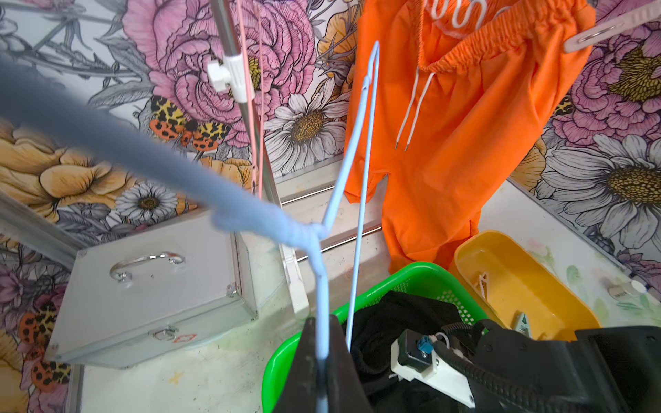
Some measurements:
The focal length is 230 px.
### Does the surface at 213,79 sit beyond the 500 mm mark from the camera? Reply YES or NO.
NO

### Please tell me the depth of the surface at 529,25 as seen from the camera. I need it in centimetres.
25.1 cm

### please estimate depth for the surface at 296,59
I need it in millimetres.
519 mm

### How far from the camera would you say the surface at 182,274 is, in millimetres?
369 mm

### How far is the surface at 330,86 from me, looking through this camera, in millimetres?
603 mm

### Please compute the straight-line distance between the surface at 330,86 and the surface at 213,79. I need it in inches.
15.6 in

